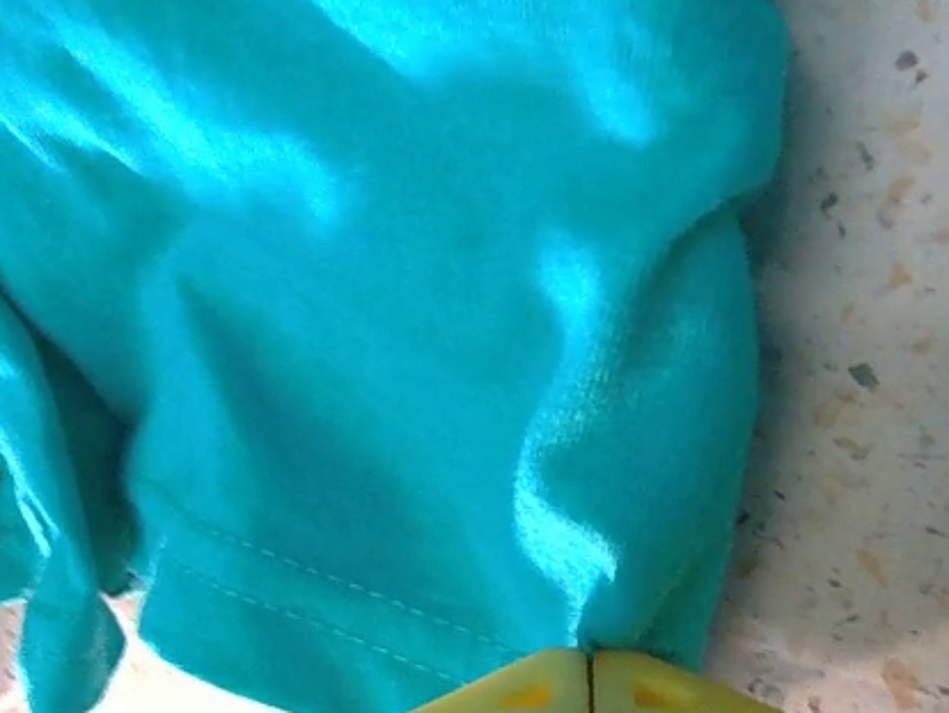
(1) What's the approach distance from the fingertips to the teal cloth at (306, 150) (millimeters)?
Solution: 33mm more.
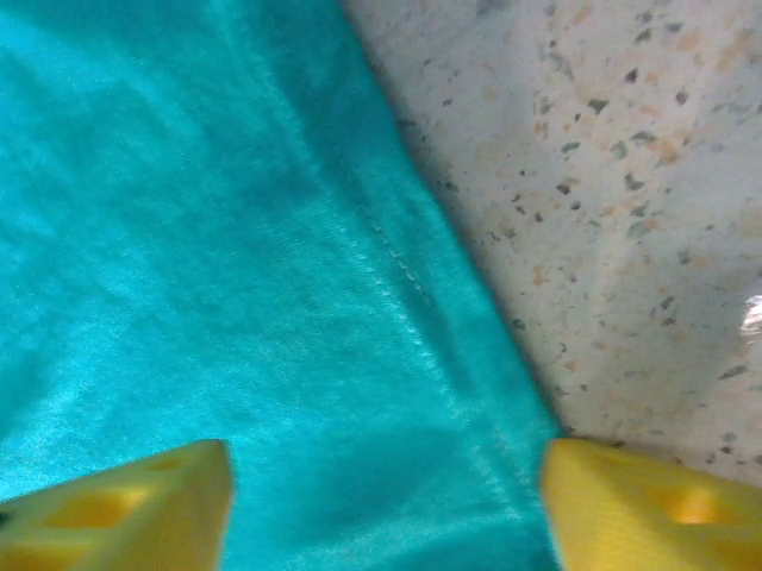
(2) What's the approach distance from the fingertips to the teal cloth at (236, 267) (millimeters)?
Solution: 29mm more.
